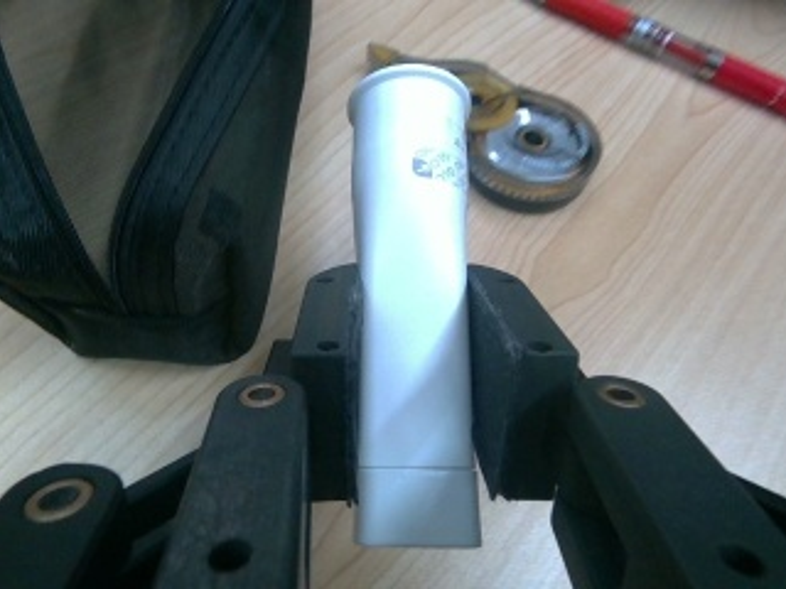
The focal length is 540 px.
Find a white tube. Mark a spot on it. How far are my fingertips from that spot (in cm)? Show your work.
Where the fingertips would meet: pixel (406, 330), depth ≈ 11.4 cm
White tube: pixel (408, 101), depth ≈ 11.2 cm
Forward = object depth - fingertip depth = 11.2 - 11.4 = -0.2 cm
Right of the fingertips ≈ 0.1 cm
Down from the fingertips ≈ -4.8 cm
Total distance = √(forward² + right² + down²) = √((-0.2)² + 0.1² + (-4.8)²) = 4.8 cm
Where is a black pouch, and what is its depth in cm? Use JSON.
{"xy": [131, 96], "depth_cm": 21.6}
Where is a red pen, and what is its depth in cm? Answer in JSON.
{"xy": [718, 67], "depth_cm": 22.5}
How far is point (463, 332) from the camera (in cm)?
9.7
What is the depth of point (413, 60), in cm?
21.6
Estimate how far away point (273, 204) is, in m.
0.131
